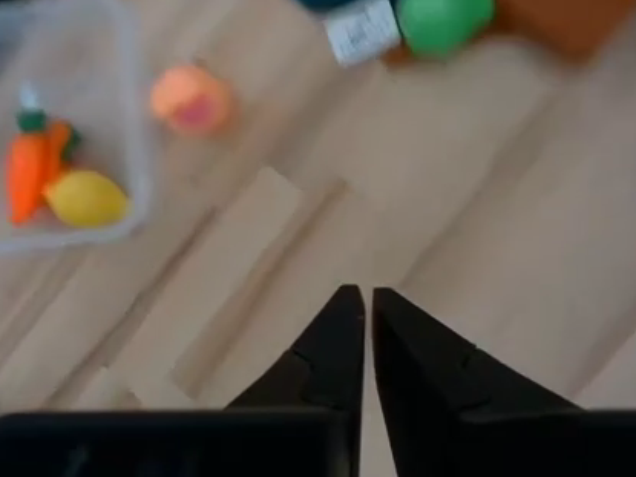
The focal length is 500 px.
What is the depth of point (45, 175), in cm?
37.5
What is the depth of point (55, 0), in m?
0.414
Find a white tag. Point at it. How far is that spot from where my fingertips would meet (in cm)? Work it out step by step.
Where the fingertips would meet: pixel (368, 314), depth ≈ 11.0 cm
White tag: pixel (360, 23), depth ≈ 36.5 cm
Forward = object depth − fingertip depth = 36.5 − 11.0 = 25.5 cm
Right of the fingertips ≈ 1.8 cm
Down from the fingertips ≈ -16.9 cm
Total distance = √(forward² + right² + down²) = √(25.5² + 1.8² + (-16.9)²) = 30.6 cm
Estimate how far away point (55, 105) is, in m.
0.410
